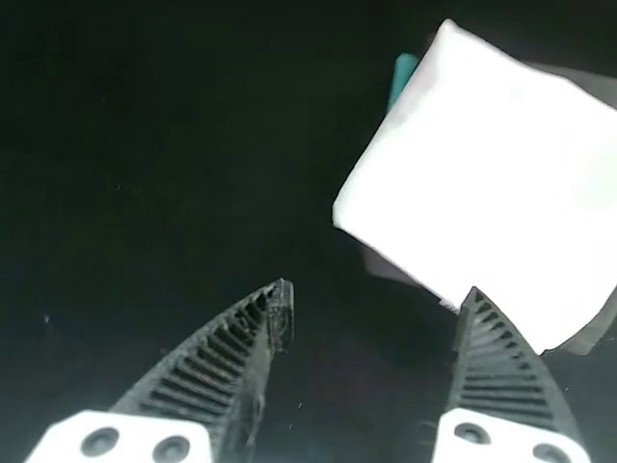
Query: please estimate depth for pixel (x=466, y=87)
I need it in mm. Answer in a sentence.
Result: The image puts pixel (x=466, y=87) at a depth of 256 millimeters.
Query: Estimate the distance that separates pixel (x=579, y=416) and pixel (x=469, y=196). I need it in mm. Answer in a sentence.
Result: The distance from pixel (x=579, y=416) to pixel (x=469, y=196) is 203 millimeters.
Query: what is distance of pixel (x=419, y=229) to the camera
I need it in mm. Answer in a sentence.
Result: Judging by eye, pixel (x=419, y=229) is 252 millimeters from the camera.
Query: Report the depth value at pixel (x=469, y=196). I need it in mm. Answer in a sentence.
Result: Seen from the camera, pixel (x=469, y=196) lies at a depth of 254 millimeters.
